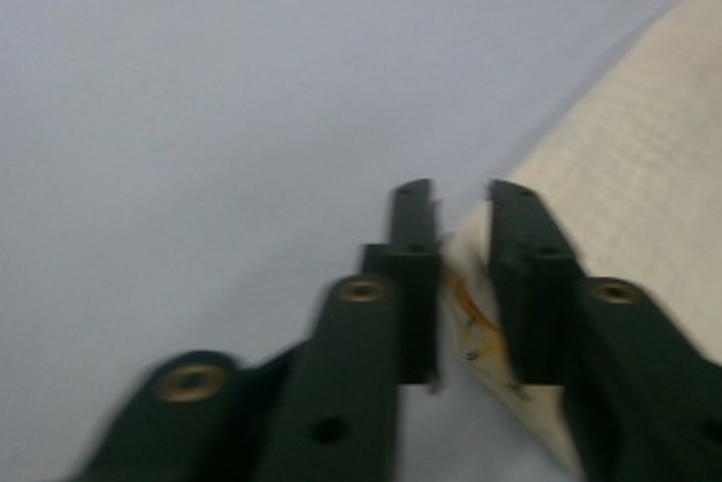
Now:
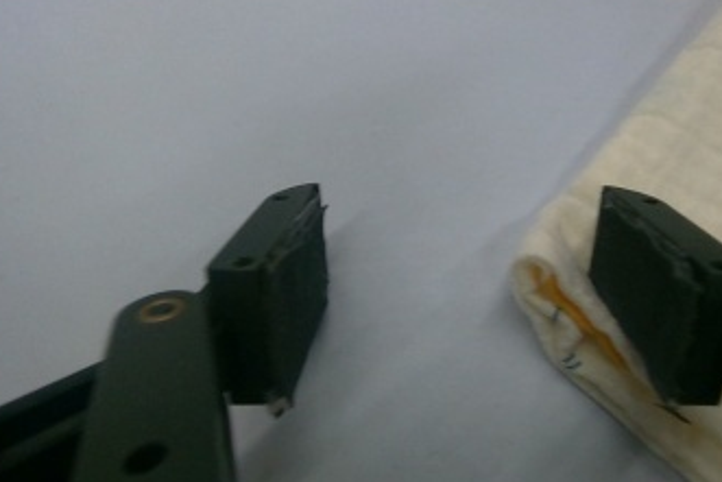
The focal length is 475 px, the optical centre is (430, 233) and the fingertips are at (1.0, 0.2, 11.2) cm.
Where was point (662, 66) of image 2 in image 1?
[560, 114]
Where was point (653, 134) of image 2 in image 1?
[555, 160]
